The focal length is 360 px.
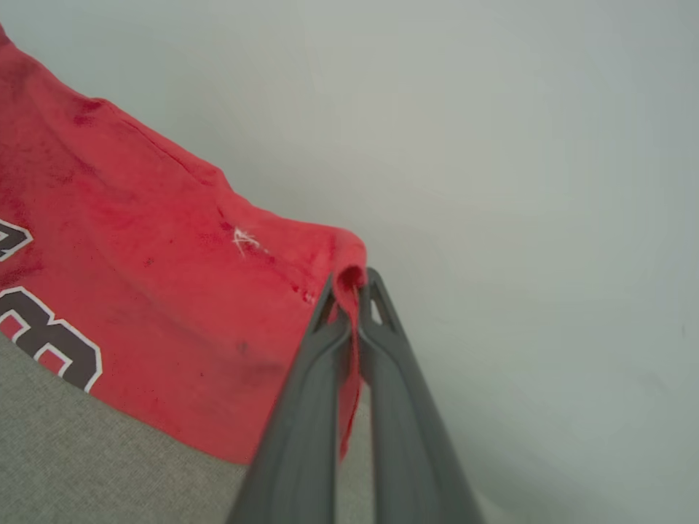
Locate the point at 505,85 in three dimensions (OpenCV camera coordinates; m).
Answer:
(0.108, -0.123, 0.242)

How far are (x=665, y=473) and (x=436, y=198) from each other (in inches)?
14.12

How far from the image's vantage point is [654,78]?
0.20 metres

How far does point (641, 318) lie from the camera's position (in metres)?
0.28

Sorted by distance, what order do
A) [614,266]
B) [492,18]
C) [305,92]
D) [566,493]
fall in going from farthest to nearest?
[566,493], [305,92], [614,266], [492,18]

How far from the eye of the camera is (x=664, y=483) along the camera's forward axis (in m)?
0.34

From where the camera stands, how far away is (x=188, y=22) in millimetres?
346

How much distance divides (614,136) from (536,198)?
0.205 ft

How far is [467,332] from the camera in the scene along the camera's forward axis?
36.7cm

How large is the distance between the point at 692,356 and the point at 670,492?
0.19 m

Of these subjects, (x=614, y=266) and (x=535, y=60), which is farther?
(x=614, y=266)

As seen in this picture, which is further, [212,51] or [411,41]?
[212,51]

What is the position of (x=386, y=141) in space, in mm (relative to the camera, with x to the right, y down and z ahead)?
(32, -105, 306)

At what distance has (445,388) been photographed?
42.5 cm

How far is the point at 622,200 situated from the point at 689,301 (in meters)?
0.10

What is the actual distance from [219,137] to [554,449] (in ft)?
1.70

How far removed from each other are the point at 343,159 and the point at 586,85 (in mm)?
196

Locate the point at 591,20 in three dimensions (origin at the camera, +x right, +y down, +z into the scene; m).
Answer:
(0.145, -0.144, 0.203)

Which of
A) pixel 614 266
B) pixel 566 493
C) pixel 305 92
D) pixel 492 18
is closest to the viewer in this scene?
pixel 492 18

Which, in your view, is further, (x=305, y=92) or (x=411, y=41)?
(x=305, y=92)

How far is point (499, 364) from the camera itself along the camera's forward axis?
36.8 centimetres

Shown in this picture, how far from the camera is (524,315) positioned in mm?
325

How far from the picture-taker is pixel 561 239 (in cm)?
27.6
